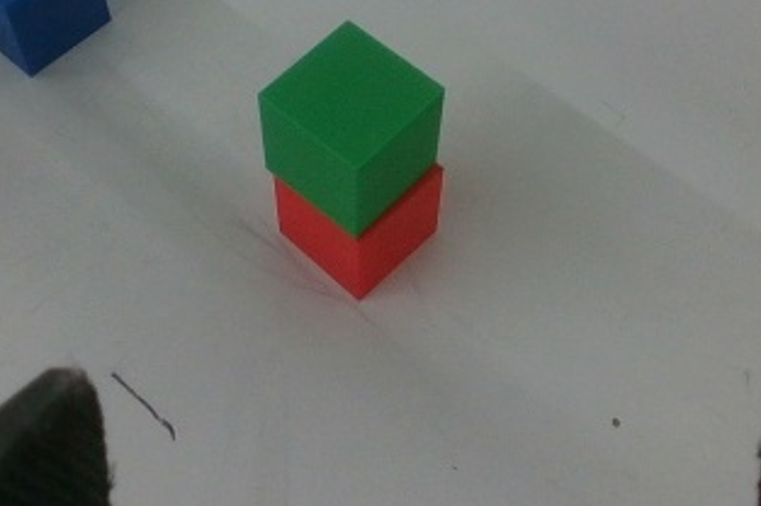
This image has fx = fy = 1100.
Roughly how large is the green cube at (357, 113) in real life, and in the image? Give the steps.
Actual size ≈ 6.7 cm
Edge pixels: (298, 190), (400, 60)
Size in pixels = √((400 − 298)² + (190 − 60)²) = 165 px
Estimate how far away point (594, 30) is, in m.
0.553
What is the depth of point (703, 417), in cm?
44.8
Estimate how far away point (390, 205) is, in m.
0.440
